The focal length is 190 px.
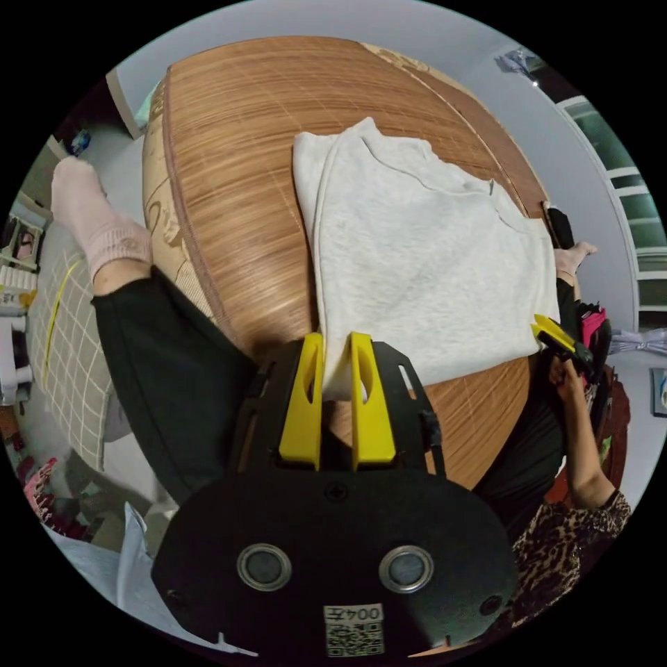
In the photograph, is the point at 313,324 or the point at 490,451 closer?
the point at 313,324

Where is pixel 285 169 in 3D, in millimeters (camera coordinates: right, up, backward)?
(-62, 202, -173)

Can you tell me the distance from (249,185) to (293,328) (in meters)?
0.170

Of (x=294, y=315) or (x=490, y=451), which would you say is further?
(x=490, y=451)

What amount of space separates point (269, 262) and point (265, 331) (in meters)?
0.069

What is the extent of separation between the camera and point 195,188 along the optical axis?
0.472 feet

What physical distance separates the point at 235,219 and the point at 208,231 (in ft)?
0.098

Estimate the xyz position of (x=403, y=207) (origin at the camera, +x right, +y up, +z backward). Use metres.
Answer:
(0.079, 0.160, -0.195)

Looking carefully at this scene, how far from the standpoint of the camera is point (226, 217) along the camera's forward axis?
0.524 feet

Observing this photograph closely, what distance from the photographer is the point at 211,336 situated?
0.167 metres

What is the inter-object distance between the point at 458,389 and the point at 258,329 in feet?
0.945

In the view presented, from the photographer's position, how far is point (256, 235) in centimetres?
17.1

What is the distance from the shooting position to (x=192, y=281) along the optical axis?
158mm

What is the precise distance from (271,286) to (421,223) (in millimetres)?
190

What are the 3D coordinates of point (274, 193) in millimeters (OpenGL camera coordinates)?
(-70, 161, -172)

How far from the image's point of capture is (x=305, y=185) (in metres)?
0.169

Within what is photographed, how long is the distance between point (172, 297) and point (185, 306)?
0.021 metres

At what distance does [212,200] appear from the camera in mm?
152

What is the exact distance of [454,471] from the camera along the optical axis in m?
0.283

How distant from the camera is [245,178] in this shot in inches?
6.31
